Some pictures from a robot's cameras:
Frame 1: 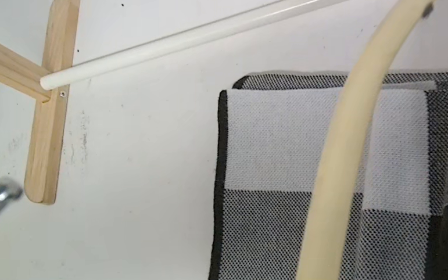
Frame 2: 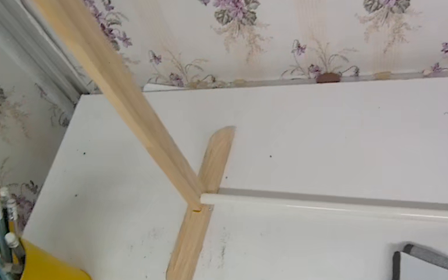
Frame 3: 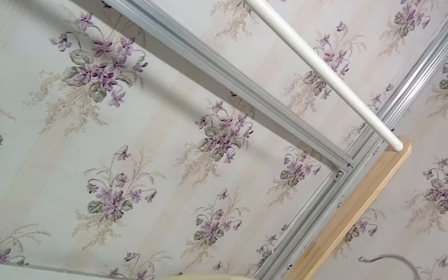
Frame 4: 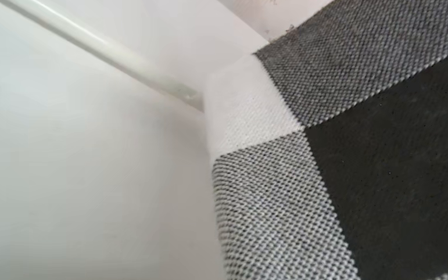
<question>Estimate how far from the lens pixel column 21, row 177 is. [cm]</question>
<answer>20.6</answer>
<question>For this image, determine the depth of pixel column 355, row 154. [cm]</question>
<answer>11.9</answer>
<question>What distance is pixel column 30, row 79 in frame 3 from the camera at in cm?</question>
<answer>55.1</answer>
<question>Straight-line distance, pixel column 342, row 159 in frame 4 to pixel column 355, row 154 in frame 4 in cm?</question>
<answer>0.4</answer>
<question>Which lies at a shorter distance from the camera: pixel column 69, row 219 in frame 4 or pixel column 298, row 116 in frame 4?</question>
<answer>pixel column 298, row 116 in frame 4</answer>
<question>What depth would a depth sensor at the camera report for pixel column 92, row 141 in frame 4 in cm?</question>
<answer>25.3</answer>
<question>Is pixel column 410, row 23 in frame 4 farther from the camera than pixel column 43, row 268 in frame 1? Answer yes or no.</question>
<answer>No.</answer>
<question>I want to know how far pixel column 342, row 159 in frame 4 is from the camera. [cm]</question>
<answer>11.9</answer>
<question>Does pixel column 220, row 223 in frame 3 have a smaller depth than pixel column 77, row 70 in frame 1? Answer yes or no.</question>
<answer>No.</answer>
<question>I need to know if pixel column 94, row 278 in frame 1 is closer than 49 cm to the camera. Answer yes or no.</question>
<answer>Yes.</answer>
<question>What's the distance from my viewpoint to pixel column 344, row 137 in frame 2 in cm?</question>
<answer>51.7</answer>
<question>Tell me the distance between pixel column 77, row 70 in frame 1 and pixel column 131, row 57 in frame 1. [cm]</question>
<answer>5.8</answer>
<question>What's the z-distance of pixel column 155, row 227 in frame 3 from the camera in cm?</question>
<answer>74.2</answer>
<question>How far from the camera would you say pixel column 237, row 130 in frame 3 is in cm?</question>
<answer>72.8</answer>
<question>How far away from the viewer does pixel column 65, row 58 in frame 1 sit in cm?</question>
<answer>45.7</answer>
